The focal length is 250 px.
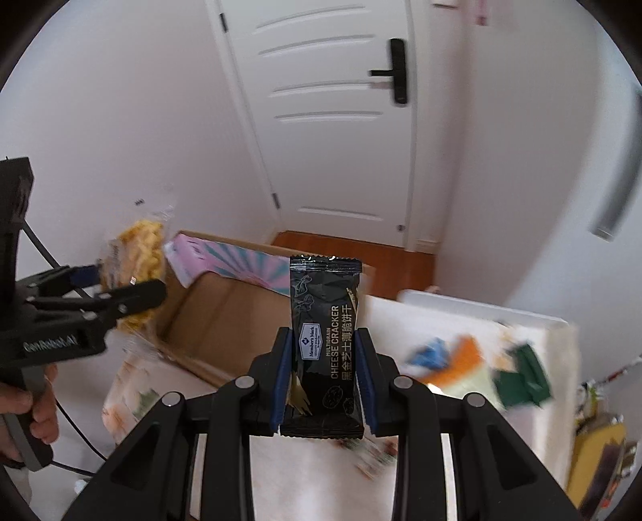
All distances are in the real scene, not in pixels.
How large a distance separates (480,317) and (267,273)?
30.2cm

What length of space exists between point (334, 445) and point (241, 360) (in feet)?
0.530

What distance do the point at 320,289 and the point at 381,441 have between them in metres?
0.218

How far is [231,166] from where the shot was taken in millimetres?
1050

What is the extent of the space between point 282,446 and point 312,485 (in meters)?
0.061

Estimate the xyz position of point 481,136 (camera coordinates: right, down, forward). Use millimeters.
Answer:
(415, -356, 463)

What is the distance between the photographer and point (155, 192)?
717 mm

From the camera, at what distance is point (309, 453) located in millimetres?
227

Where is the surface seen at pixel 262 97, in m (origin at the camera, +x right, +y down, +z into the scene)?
(-0.263, -0.794, 0.876)

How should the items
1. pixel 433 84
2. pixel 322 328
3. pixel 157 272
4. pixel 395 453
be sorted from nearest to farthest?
pixel 322 328, pixel 157 272, pixel 395 453, pixel 433 84

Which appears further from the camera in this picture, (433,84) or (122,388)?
(433,84)

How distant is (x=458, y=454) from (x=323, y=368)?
0.231 feet

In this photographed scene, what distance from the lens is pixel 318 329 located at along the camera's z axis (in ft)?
0.375

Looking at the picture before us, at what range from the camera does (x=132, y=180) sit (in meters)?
0.610

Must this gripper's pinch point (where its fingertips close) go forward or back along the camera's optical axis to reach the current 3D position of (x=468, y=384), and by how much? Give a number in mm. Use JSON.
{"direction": "forward", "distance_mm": 74}

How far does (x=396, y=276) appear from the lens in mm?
1238

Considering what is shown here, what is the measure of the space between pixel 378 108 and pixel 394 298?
862 mm

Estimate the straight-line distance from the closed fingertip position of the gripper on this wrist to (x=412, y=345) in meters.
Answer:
0.206

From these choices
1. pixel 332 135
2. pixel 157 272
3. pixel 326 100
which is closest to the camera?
pixel 157 272

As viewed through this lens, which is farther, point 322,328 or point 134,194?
point 134,194

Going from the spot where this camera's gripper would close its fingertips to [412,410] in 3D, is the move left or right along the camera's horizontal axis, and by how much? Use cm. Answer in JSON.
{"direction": "right", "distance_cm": 2.6}

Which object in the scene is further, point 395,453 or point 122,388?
point 122,388

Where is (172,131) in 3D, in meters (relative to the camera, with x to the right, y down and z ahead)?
(-0.558, -0.537, 0.689)

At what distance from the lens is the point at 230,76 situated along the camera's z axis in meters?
0.797

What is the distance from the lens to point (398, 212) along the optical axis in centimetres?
116.2

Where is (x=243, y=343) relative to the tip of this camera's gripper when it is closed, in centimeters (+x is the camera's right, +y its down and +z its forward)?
(-10.8, 5.9, 19.2)

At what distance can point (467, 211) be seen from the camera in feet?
2.119
